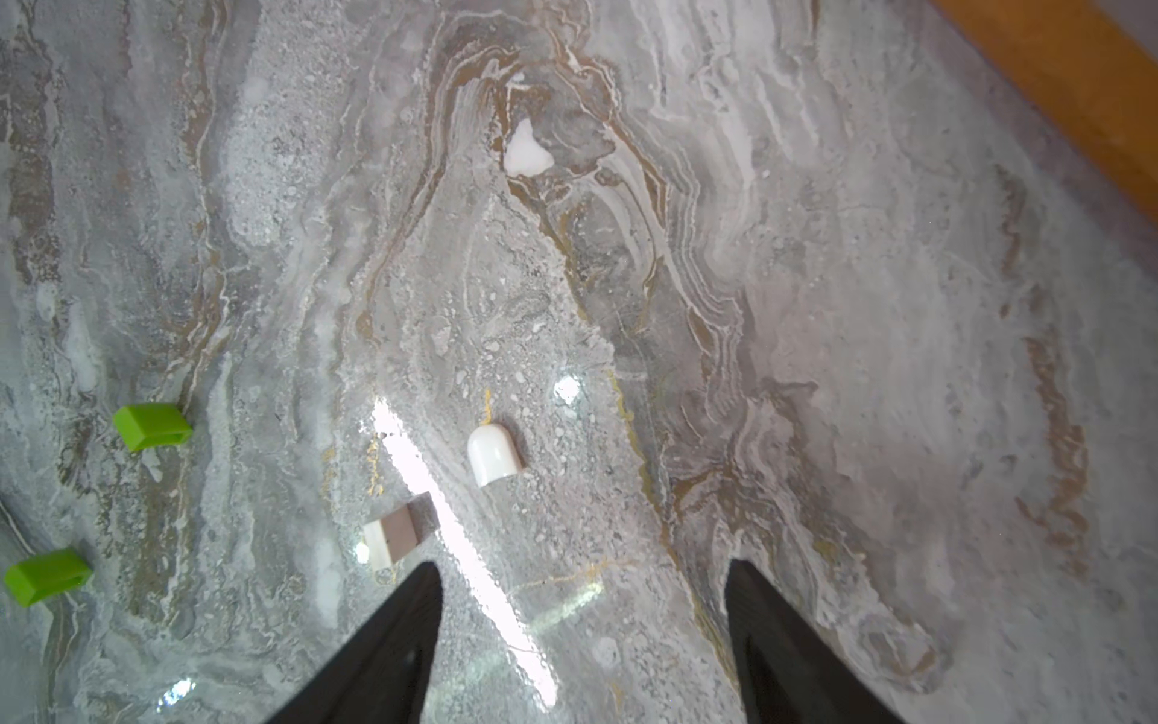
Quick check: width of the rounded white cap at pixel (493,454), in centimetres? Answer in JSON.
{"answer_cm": 1.8}

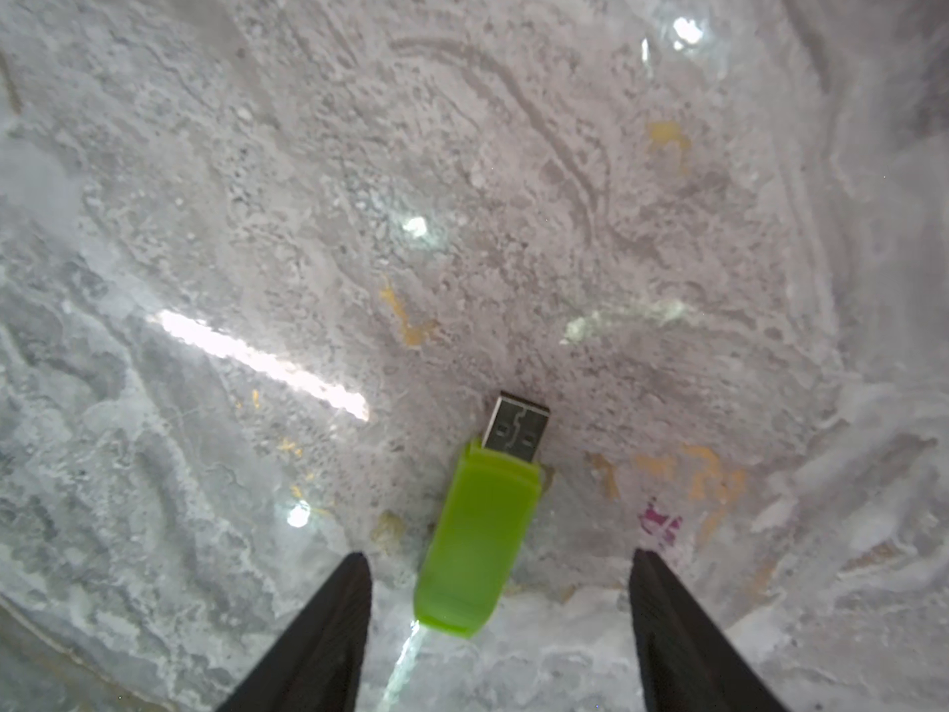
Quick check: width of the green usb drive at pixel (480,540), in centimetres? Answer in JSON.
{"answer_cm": 1.8}

